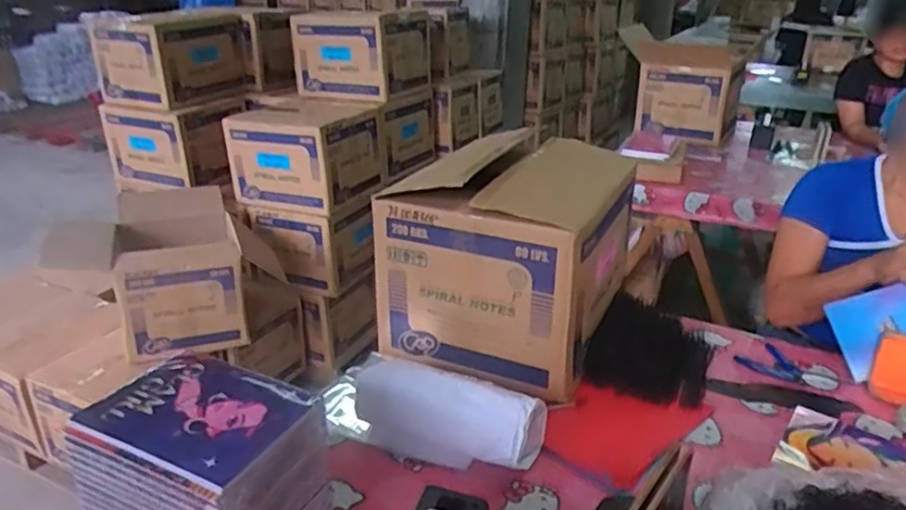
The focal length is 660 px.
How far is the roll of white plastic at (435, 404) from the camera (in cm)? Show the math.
Endpoints: (327, 389), (542, 446)
Actual size ≈ 31.8 cm
Apparent size = sqrt((542 - 327)^2 + (446 - 389)^2) = 222 px
Distance from the camera = focal length * actual size / apparent size = 660 * 31.8 / 222 = 94.5 cm
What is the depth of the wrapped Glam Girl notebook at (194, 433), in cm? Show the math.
Endpoints: (67, 451), (320, 407)
Actual size ≈ 25.3 cm
Apparent size = sqrt((320 - 67)^2 + (451 - 407)^2) = 257 px
Distance from the camera = focal length * actual size / apparent size = 660 * 25.3 / 257 = 65.0 cm
